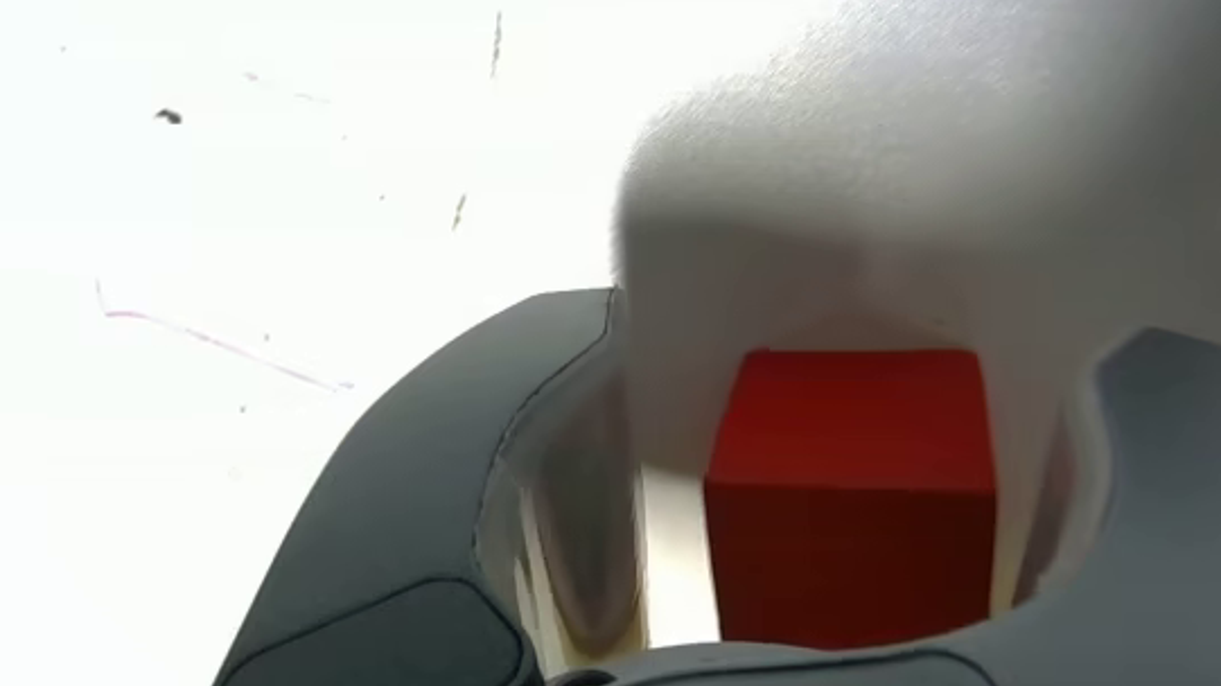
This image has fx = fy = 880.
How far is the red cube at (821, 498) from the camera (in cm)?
11.9
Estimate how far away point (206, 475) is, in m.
0.218
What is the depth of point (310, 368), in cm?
19.1
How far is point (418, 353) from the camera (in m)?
0.180
